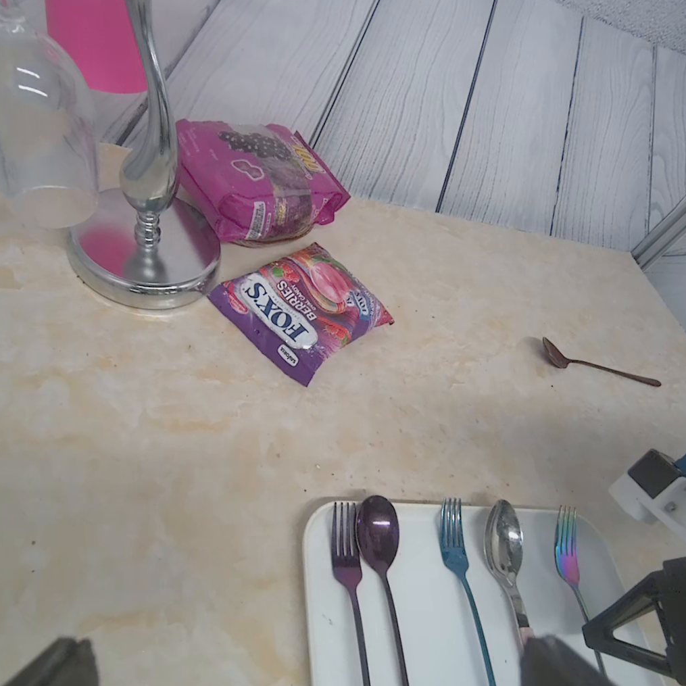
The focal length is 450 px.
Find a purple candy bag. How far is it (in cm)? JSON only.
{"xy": [257, 180], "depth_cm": 45.0}
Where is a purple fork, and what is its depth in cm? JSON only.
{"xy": [347, 572], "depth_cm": 33.7}
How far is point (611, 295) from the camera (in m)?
0.69
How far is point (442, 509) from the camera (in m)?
0.39
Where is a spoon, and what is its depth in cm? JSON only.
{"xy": [559, 358], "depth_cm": 54.7}
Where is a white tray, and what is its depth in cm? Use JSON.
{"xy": [442, 651], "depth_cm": 33.5}
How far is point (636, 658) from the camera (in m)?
0.32
